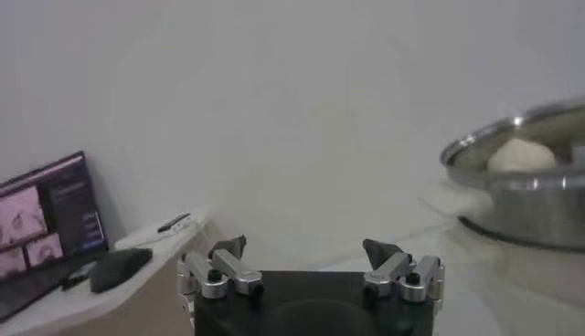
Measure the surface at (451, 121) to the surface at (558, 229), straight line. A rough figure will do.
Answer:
About 41 cm.
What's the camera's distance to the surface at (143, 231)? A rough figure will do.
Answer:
About 68 cm.
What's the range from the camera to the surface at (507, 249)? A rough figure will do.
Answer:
About 29 cm.
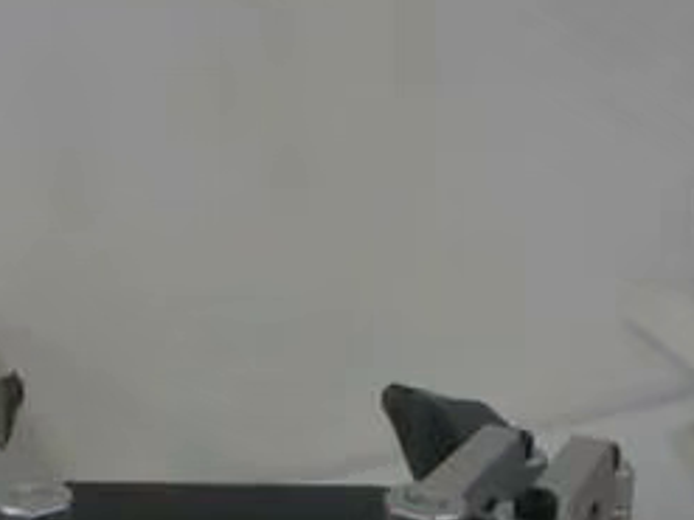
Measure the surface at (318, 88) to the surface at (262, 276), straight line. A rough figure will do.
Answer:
About 14 cm.
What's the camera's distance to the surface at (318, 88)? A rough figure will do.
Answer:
About 66 cm.
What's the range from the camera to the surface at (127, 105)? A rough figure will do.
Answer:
About 66 cm.
